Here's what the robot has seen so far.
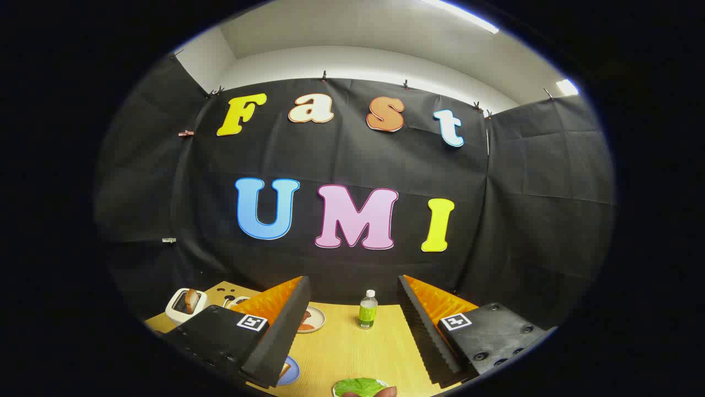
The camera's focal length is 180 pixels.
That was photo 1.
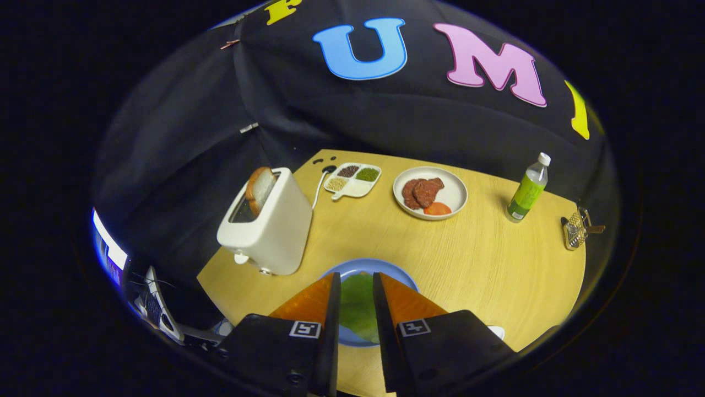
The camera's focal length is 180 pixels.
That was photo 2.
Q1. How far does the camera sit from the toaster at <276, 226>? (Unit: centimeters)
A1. 29.3 centimetres

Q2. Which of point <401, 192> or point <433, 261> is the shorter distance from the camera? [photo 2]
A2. Point <433, 261>

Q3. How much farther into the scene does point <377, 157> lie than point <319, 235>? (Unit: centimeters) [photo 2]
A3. 22.9 centimetres

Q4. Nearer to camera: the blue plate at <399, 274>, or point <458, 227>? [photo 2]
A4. The blue plate at <399, 274>

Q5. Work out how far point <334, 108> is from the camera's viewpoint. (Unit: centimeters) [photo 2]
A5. 60.4 centimetres

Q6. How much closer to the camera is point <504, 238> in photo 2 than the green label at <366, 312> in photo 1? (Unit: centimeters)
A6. 19.3 centimetres

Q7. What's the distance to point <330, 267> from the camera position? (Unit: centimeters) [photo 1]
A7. 76.1 centimetres

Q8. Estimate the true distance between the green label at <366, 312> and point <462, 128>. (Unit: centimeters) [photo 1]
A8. 112.4 centimetres

